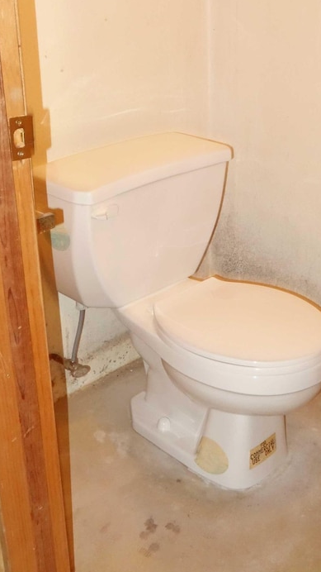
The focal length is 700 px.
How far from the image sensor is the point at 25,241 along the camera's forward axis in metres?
1.06

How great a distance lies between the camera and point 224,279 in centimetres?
193

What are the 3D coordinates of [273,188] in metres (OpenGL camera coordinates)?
(0.35, 0.31, -2.17)

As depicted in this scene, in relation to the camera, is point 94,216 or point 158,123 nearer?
point 94,216

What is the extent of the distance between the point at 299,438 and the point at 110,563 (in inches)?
25.7

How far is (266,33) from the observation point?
201cm

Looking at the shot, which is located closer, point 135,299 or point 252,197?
point 135,299

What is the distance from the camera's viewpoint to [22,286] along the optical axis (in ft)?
3.55

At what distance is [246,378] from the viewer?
156 centimetres

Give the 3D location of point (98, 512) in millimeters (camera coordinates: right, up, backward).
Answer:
(-152, -557, -1770)

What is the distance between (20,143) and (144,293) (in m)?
0.92

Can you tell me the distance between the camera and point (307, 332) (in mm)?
1642

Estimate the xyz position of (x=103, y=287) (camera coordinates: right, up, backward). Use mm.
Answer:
(-141, -2, -1757)

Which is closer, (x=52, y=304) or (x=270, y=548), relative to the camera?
(x=270, y=548)

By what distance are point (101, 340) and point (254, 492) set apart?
0.68m

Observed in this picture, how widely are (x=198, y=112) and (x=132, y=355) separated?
2.69 ft

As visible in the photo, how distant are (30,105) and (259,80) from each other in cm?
71

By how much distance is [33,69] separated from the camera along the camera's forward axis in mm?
1745

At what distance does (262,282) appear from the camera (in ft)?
7.60

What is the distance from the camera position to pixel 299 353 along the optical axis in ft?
5.15

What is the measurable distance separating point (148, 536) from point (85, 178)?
0.86 meters
